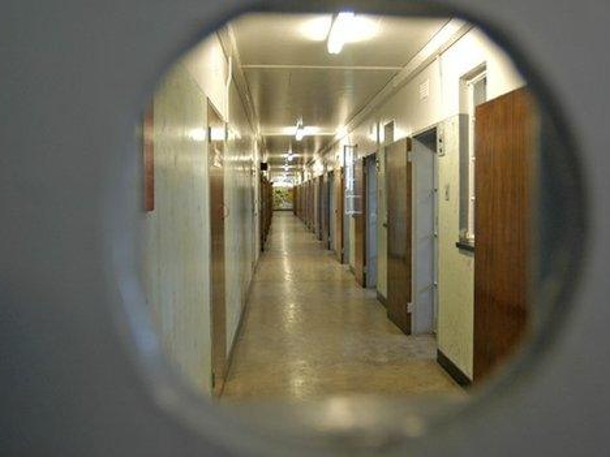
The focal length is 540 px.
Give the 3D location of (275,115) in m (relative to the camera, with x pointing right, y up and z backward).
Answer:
(-0.45, 1.74, -8.25)

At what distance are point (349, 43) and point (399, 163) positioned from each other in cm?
146

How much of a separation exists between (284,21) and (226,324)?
222cm

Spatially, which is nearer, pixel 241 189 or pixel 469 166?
pixel 469 166

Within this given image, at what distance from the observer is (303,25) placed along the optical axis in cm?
379

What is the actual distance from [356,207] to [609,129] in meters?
7.36

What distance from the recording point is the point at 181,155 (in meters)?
2.37

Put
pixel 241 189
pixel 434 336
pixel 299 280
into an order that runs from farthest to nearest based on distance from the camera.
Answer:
pixel 299 280 > pixel 241 189 > pixel 434 336

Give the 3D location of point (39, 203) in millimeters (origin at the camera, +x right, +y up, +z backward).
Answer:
(-448, 42, -916)

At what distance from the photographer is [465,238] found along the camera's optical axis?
3788 millimetres

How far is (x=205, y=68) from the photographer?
3065 millimetres

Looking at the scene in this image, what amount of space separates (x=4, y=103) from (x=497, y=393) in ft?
3.33

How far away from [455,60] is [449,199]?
1.02 meters

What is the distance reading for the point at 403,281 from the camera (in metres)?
5.28

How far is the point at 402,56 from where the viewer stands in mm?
4664

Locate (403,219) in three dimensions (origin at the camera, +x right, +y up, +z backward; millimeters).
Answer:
(967, 90, -5272)

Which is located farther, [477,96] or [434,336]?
[434,336]

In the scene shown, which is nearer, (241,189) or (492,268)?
(492,268)

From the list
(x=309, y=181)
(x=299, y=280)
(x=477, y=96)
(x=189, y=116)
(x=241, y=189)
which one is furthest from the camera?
(x=309, y=181)

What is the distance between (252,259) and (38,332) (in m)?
7.44

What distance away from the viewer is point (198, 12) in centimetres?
92

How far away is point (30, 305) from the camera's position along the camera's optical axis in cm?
93

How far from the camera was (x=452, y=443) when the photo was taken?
959 mm
